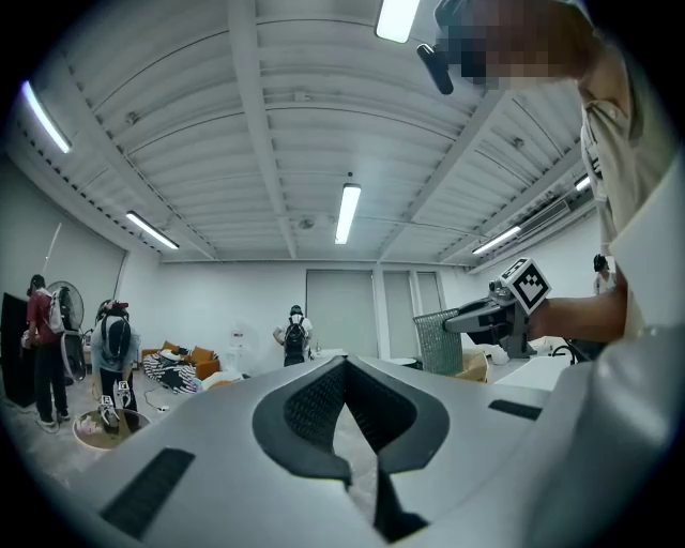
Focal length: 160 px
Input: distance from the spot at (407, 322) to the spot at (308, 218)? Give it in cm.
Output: 309.3 cm
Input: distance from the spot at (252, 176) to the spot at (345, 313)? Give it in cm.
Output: 304.4 cm
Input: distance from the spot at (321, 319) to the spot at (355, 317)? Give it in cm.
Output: 76.5 cm
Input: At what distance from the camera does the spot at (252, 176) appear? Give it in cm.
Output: 162.6 cm
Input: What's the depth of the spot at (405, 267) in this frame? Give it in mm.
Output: 3990 mm
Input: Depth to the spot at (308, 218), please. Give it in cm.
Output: 207.8 cm
